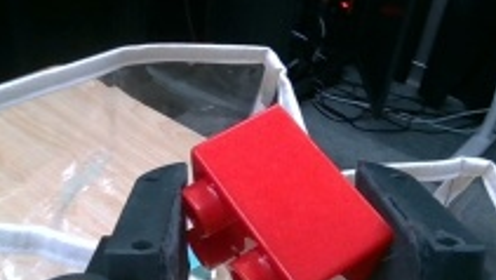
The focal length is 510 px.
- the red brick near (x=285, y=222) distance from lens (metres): 0.09
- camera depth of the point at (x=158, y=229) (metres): 0.08
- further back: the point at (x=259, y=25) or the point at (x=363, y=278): point at (x=259, y=25)
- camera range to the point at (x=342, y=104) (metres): 2.04
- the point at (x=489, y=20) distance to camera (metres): 1.92
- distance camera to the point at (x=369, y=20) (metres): 2.07
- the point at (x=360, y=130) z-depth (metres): 1.91
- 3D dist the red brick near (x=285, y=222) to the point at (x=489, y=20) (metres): 2.08
